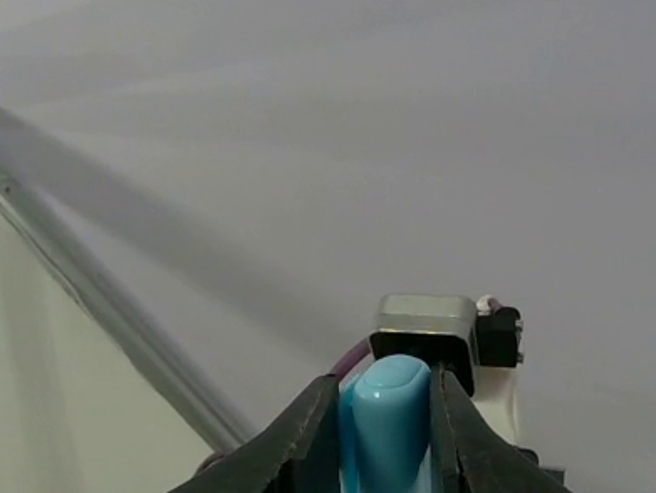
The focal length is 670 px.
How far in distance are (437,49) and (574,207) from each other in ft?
0.657

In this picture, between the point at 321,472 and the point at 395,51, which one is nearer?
the point at 321,472

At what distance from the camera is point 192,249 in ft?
2.780

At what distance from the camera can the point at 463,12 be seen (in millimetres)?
623

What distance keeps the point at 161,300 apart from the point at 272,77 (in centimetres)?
33.8

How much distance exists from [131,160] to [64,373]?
0.440 m

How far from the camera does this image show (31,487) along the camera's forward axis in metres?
1.019

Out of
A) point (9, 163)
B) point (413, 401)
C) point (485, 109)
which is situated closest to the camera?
point (413, 401)

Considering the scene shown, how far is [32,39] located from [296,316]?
1.511 ft

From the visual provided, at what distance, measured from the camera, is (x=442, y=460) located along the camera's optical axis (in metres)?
0.097

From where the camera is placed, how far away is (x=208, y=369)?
0.889 metres

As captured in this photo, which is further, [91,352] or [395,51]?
[91,352]

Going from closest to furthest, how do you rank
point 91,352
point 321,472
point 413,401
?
point 321,472, point 413,401, point 91,352

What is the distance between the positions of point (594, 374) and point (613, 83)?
28.5 centimetres

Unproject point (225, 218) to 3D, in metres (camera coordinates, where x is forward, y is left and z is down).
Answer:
(0.813, 0.119, -0.031)

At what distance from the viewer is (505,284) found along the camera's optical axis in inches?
26.16

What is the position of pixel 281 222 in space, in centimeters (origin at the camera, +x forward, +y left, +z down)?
(78.0, 5.2, -2.7)

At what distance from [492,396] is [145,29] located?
659 mm

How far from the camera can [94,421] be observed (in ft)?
3.555

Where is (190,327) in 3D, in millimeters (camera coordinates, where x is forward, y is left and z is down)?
(888, 178, 107)

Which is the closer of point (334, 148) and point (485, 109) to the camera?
point (485, 109)

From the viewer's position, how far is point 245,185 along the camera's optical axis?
0.787m

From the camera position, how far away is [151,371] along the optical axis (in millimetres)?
935
